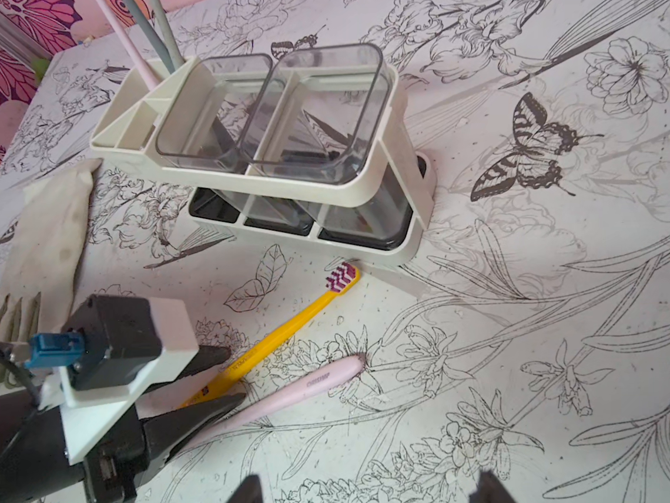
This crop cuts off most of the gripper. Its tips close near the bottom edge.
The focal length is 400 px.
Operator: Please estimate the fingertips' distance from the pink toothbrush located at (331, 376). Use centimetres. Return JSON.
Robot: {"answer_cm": 17.7}
